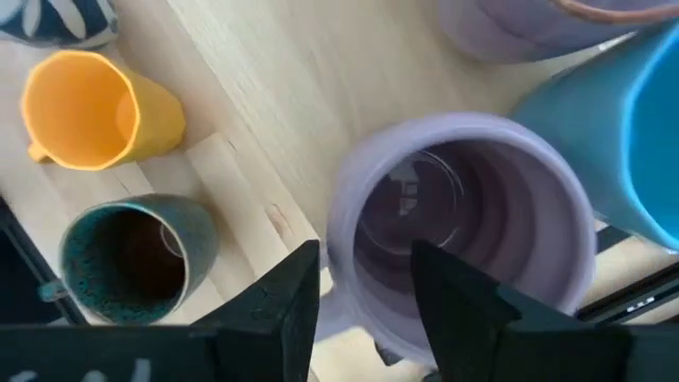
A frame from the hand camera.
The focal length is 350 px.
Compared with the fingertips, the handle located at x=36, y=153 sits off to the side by 25.8 cm to the left.
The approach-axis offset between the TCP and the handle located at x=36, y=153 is 17.7 cm.
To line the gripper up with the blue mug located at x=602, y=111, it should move 8.0 cm to the right and 4.1 cm up.
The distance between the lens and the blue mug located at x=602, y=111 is 11.6 cm.
